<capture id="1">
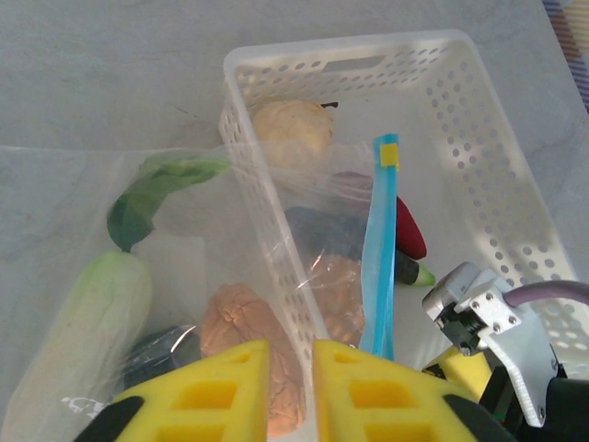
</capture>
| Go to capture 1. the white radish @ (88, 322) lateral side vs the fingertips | left |
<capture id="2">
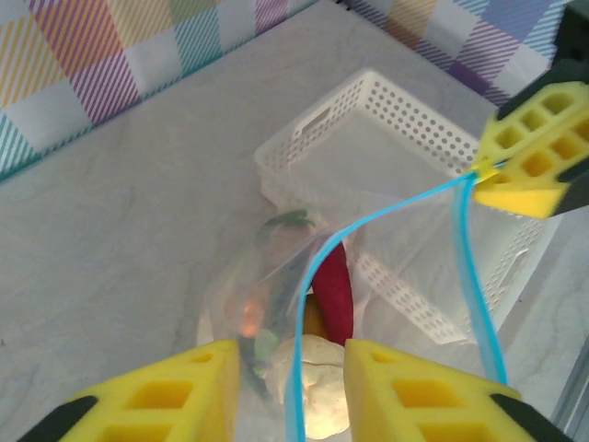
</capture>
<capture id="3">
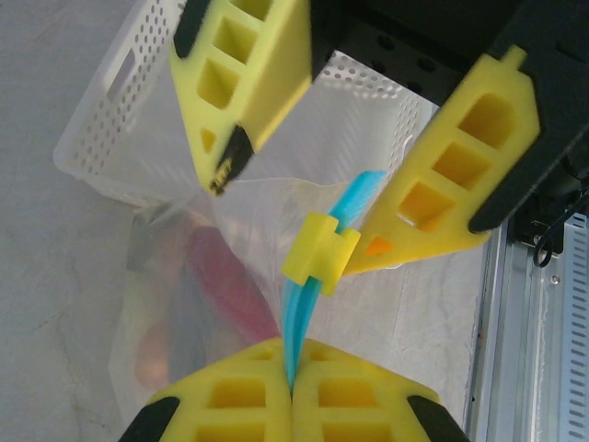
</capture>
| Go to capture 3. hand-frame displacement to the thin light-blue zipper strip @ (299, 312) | 1 mm right / 27 mm up / 14 mm back |
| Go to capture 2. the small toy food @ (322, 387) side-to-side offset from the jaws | 24 mm right |
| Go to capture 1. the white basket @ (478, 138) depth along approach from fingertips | 300 mm |
